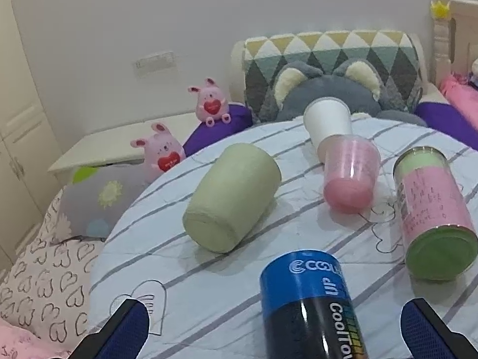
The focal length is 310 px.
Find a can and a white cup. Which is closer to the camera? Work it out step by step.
Can: pixel (316, 344), depth ≈ 15.7 cm
White cup: pixel (327, 120), depth ≈ 39.7 cm
Compare the depths: 15.7 < 39.7
Closer to the camera: can
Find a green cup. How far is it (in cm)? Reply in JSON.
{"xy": [233, 196], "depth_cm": 29.0}
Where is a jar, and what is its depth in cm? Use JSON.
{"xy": [435, 214], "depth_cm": 21.6}
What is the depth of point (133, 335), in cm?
9.4
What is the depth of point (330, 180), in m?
0.305
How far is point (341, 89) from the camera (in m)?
0.898
